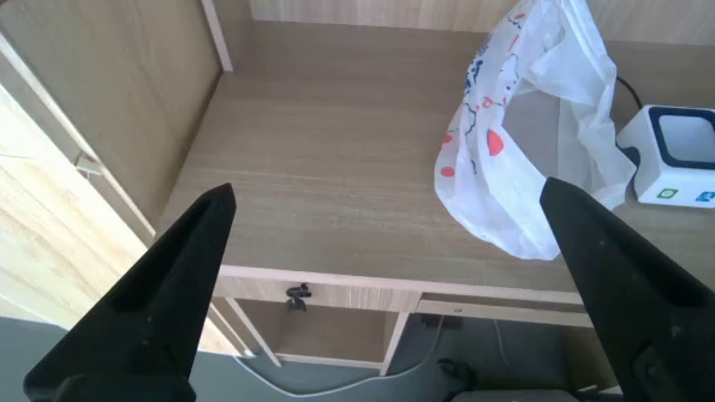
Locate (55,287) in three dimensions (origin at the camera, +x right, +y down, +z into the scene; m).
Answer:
(-0.527, 0.151, 0.677)

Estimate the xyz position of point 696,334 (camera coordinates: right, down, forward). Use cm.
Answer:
(6.1, 2.4, 7.3)

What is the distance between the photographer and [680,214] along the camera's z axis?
1.593 feet

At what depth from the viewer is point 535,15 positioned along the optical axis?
1.517ft

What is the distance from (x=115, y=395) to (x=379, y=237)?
389mm

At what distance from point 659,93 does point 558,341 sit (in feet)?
2.347

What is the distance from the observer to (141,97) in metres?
0.429

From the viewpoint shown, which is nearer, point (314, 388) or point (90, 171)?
point (90, 171)

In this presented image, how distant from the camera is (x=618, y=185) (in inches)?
16.55

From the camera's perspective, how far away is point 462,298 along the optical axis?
1.681ft

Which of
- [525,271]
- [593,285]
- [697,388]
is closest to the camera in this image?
[697,388]

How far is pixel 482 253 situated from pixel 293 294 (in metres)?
0.220

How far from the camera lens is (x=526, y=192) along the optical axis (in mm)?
391

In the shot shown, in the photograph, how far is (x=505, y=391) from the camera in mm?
997

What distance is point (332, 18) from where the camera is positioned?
0.674 meters

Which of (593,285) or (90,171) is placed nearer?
(593,285)

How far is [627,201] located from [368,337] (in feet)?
2.123

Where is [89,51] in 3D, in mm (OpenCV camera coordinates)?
(-238, -133, 350)

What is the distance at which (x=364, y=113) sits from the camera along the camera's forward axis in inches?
22.15

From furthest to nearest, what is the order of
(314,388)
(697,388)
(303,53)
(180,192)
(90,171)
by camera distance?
(314,388) → (303,53) → (180,192) → (90,171) → (697,388)
